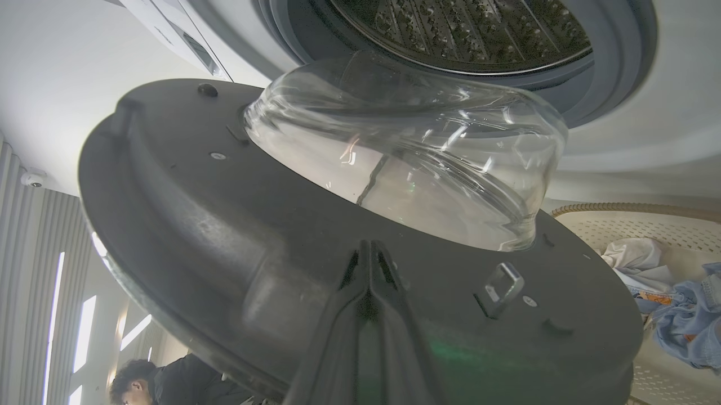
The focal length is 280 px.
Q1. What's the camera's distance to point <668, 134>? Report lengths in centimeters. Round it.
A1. 22

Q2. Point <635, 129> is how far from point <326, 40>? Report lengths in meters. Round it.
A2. 0.34

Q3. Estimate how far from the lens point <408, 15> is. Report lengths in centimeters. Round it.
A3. 40

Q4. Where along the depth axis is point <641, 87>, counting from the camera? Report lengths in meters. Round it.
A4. 0.18

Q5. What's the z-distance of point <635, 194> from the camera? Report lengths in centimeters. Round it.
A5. 36

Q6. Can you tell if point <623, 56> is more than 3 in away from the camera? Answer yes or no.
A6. Yes.

